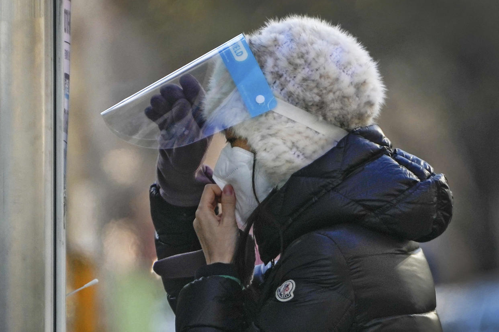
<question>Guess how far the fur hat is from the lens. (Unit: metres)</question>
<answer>1.07 m</answer>
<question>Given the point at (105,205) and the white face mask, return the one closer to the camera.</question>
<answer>the white face mask</answer>
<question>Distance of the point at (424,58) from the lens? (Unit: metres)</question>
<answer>1.41 m</answer>
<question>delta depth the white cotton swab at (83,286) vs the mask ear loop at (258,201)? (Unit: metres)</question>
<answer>0.20 m</answer>
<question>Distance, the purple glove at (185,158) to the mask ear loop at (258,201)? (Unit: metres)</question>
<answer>0.26 m</answer>
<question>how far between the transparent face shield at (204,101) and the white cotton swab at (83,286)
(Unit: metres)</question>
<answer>0.43 m</answer>
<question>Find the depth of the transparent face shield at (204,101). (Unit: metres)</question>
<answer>1.16 m</answer>
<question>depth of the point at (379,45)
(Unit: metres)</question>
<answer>1.41 m</answer>
